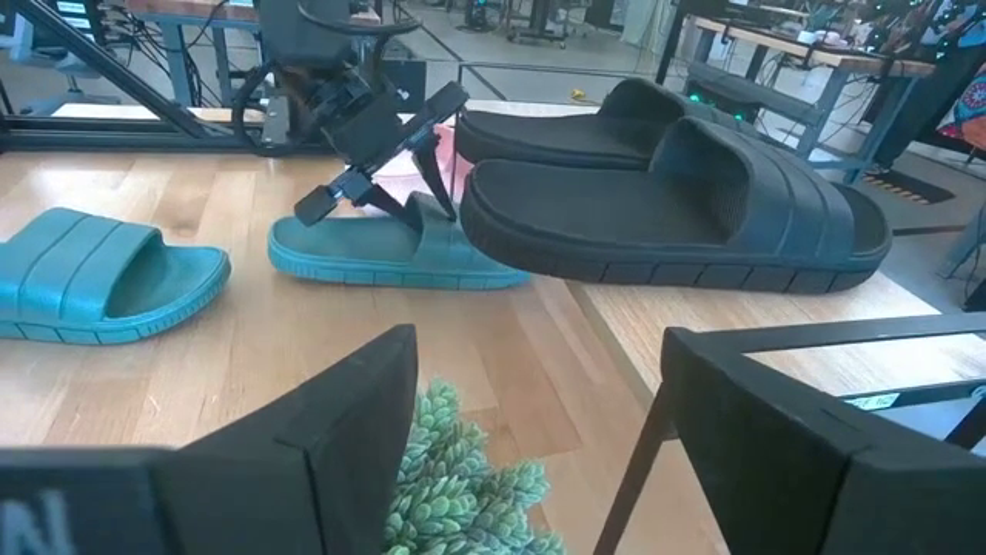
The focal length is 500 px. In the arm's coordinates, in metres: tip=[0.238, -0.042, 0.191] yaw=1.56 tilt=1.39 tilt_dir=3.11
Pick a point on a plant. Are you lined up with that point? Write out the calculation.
Plant: pixel (459, 506)
Spot straight below the gripper: below the image
Offset right in the image ≈ -0.011 m
Offset up in the image ≈ 0.018 m
Image right, in the arm's axes = (cos(yaw), sin(yaw)) = (cos(1.56), sin(1.56)) = (0.011, 1.000)
Image up, in the arm's axes = (-sin(yaw), cos(yaw)) = (-1.000, 0.011)
Move = offset right × image right + offset up × image up = -0.011 × (0.011, 1.000) + 0.018 × (-1.000, 0.011) = (-0.018, -0.011) m
Target = tip + move = (0.238, -0.042) + (-0.018, -0.011) = (0.220, -0.053) m
Length of the move = √((-0.018)² + (-0.011)²) = 0.021 m
Lined up (within 0.02 m)? 0.021 ≥ 0.02, so no
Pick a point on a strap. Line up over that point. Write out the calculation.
Strap: pixel (67, 256)
Spot straight below the gripper: below the image
Offset right in the image ≈ -0.303 m
Offset up in the image ≈ 0.231 m
Image right, in the arm's axes = (cos(yaw), sin(yaw)) = (cos(1.56), sin(1.56)) = (0.011, 1.000)
Image up, in the arm's axes = (-sin(yaw), cos(yaw)) = (-1.000, 0.011)
Move = offset right × image right + offset up × image up = -0.303 × (0.011, 1.000) + 0.231 × (-1.000, 0.011) = (-0.234, -0.300) m
Target = tip + move = (0.238, -0.042) + (-0.234, -0.300) = (0.004, -0.342) m
Length of the move = √((-0.234)² + (-0.300)²) = 0.380 m
Lined up already (within 0.02 m)? 0.380 ≥ 0.02, so no
